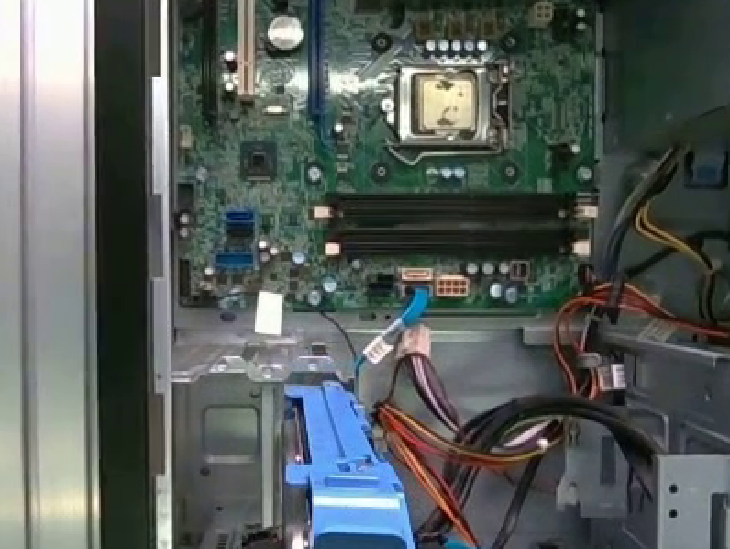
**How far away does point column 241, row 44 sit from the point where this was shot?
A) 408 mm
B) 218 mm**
A)

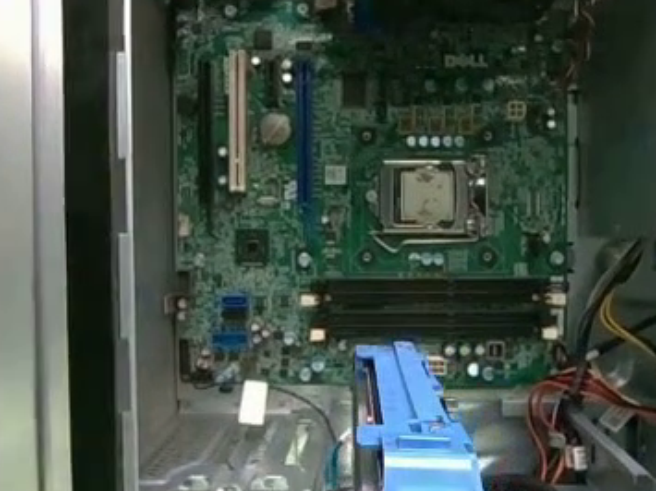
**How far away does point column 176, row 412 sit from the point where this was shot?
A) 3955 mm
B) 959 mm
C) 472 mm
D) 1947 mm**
C)

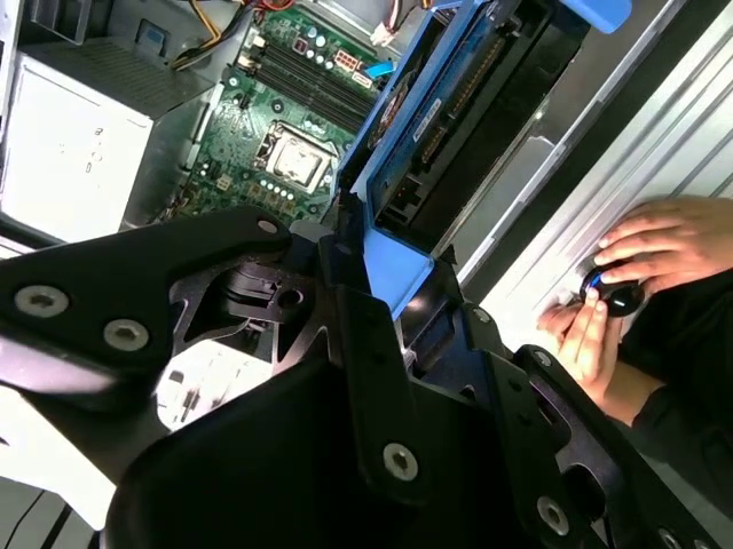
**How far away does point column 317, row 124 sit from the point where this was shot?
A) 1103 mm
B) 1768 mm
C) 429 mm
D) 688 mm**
C)

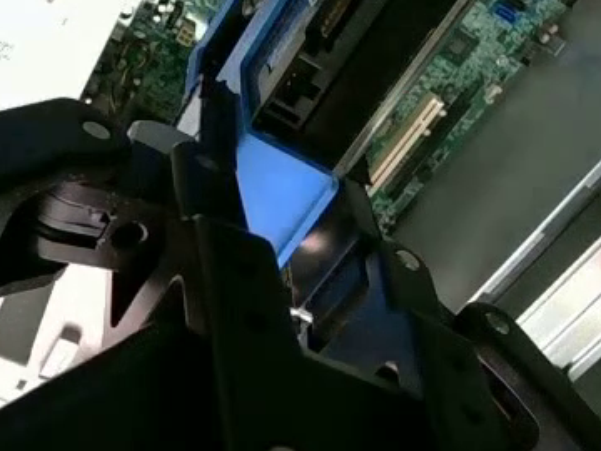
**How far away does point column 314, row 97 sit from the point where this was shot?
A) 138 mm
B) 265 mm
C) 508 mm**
A)

